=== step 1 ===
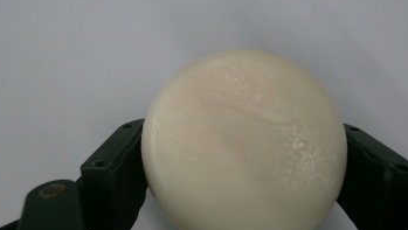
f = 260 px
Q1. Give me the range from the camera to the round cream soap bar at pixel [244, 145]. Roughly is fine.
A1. about 69 mm

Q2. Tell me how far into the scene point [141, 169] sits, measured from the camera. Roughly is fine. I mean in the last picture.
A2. about 81 mm

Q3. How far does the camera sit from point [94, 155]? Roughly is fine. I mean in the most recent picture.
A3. about 71 mm

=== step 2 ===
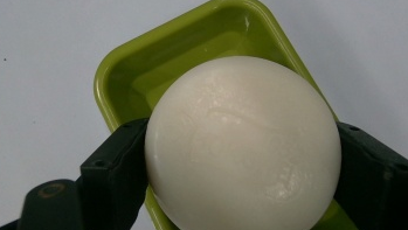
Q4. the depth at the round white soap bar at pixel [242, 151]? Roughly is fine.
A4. about 66 mm

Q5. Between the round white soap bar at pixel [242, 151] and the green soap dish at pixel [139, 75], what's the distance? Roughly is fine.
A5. about 87 mm

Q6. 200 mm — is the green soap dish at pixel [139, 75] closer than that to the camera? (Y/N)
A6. Y

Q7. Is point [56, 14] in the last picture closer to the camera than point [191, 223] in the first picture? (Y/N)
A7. N

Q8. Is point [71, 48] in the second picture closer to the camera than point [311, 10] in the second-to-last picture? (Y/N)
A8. N

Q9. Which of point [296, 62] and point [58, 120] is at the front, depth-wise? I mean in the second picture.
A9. point [296, 62]

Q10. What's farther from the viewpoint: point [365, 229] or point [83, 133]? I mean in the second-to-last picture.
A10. point [83, 133]

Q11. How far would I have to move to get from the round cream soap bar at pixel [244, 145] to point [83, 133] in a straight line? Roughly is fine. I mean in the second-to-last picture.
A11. about 81 mm

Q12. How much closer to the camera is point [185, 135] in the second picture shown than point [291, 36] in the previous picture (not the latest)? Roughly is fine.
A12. 52 mm

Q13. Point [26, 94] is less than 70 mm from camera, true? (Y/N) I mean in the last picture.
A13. N

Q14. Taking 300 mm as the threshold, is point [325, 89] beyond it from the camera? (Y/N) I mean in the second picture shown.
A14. N

